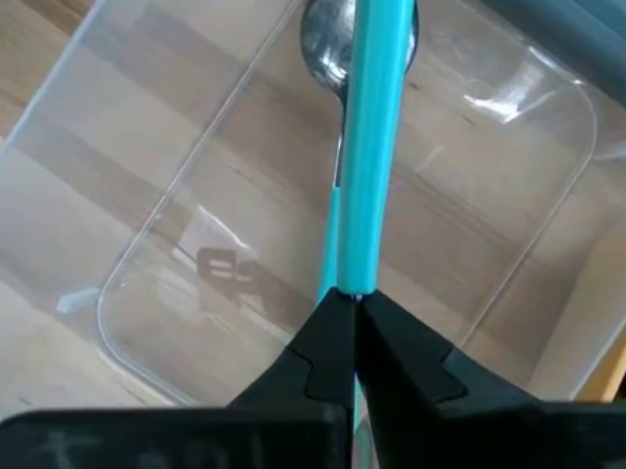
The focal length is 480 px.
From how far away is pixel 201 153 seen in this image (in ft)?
0.561

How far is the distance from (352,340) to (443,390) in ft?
0.063

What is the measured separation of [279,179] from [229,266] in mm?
36

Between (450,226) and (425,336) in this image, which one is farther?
(450,226)

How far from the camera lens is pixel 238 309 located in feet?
0.572

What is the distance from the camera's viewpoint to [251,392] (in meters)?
0.063

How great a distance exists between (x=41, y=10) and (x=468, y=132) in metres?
0.159

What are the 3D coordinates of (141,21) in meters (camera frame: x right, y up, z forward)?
(-0.061, 0.076, 0.168)

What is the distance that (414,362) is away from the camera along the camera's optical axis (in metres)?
0.070

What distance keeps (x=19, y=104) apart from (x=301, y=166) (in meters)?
0.104

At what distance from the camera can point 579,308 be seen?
0.155 m

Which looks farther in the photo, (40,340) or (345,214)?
(40,340)

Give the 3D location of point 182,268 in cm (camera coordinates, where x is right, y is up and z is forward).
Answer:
(-4.7, -1.2, 17.3)

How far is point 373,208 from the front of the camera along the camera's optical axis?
9.7 cm

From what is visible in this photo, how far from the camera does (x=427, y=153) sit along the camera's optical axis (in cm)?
17.1

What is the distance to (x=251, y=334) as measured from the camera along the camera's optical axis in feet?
0.574

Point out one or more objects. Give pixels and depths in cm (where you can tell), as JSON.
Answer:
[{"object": "clear bin", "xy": [28, 151]}, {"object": "teal-handled spoon", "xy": [361, 93], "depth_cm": 9.3}]
